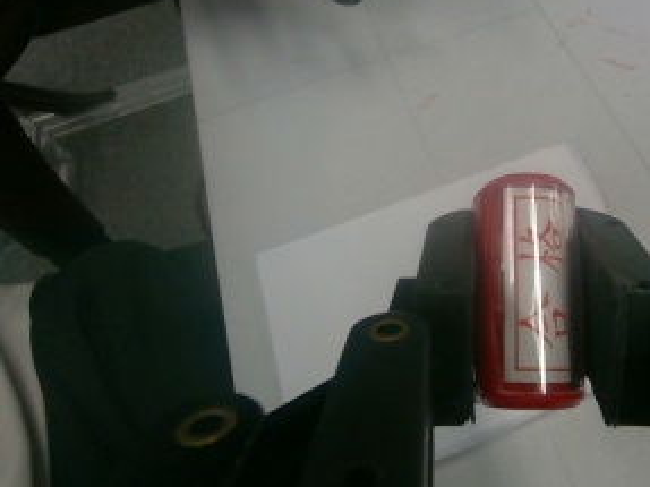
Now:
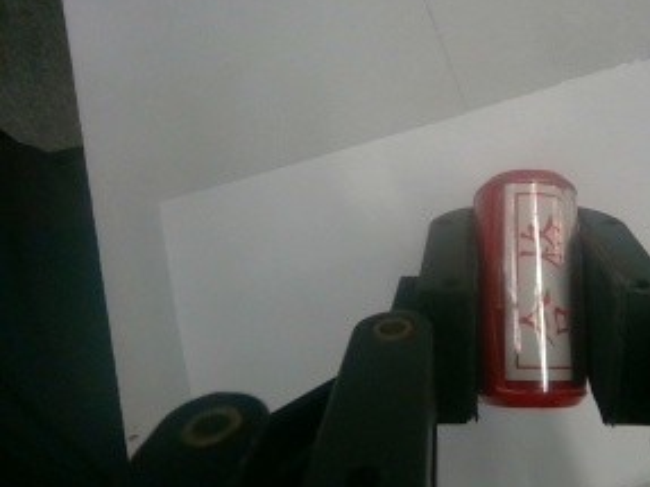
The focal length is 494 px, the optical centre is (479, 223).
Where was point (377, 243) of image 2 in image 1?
[387, 268]
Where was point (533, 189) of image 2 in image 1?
moved
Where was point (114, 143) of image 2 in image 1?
[230, 221]
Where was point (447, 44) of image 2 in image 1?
[429, 147]
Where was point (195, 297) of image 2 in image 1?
[278, 307]
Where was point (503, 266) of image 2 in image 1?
moved
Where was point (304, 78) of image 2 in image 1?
[342, 174]
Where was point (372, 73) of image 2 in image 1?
[384, 169]
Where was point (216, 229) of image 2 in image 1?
[290, 267]
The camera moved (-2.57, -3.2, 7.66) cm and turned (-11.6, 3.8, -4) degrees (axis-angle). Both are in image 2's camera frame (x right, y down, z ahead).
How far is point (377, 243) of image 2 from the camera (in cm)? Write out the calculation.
Match in image 1: (387, 268)
Lens distortion: small
Corrected for the turn = (387, 268) rotated by (11.6, -3.8, 4) degrees = (353, 160)
Parallax in y = 160 - 243 = -83 px
Pixels from centre = 160 - 223 = -63 px
Depth = (focal length * move down - pixels from centre * move ahead) / parallax = (494 * (-3.2) - (-63) * 7.66) / (-83) = (-1580.8 - (-482.58)) / (-83) = -1098.22 / (-83) = 13.2 cm
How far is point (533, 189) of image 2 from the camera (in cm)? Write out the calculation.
Match in image 1: it moved, so can't triangulate
Estimated depth: about 9.4 cm
